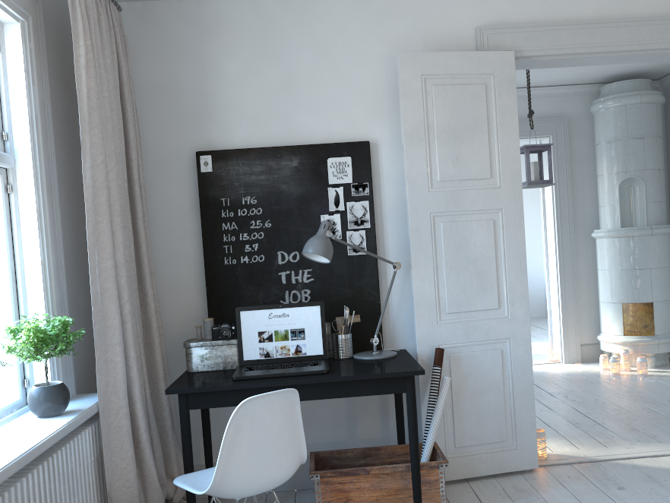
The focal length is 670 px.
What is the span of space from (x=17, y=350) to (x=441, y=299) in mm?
2090

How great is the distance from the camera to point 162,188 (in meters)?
3.74

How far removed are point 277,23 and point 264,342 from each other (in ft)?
5.76

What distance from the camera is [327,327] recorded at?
354 cm

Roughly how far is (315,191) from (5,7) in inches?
66.1

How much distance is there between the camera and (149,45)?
3741 mm

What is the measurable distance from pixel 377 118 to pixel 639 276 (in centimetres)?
375

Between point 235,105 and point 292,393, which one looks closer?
point 292,393

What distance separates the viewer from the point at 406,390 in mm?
3056

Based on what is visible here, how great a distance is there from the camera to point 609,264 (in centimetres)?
645

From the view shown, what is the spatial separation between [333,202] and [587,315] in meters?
4.21

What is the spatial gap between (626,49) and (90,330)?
3259 millimetres

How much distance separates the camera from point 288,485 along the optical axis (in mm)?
3745

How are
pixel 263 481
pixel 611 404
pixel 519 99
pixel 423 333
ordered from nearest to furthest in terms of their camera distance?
1. pixel 263 481
2. pixel 423 333
3. pixel 611 404
4. pixel 519 99

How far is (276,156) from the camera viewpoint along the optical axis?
12.2ft

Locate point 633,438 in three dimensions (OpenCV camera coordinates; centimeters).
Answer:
(190, 119, 420)

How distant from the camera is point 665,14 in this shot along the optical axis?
3.82 m

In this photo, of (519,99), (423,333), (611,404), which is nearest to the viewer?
(423,333)

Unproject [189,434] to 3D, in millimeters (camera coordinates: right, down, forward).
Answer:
(-655, 827, 3020)

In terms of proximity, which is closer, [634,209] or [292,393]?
[292,393]

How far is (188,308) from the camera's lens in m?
3.75

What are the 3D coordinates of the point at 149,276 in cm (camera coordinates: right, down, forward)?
(-94, 13, 343)
